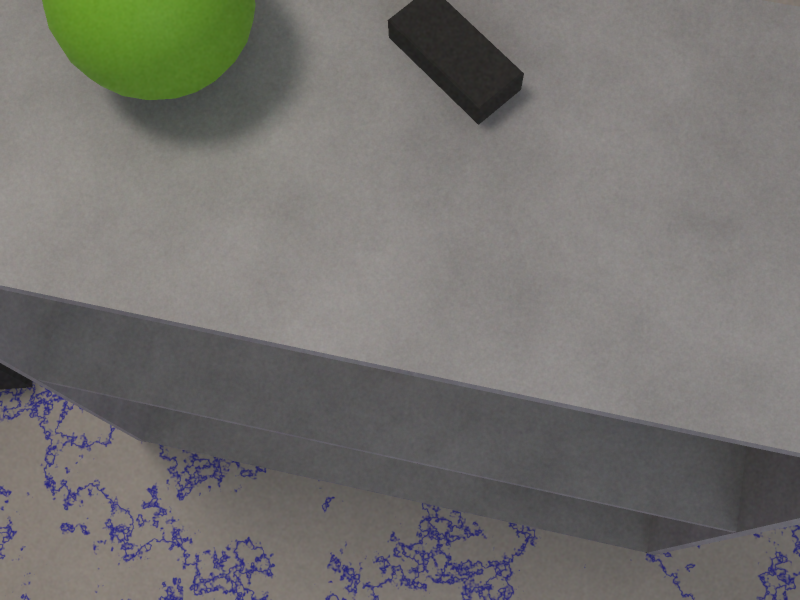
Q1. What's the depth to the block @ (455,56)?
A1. ~40.4cm.

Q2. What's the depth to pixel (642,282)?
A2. ~38.8cm.

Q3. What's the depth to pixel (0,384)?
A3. ~90.0cm.

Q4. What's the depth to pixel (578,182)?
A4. ~40.2cm.

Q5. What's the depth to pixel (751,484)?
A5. ~59.5cm.

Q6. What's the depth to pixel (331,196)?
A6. ~40.3cm.

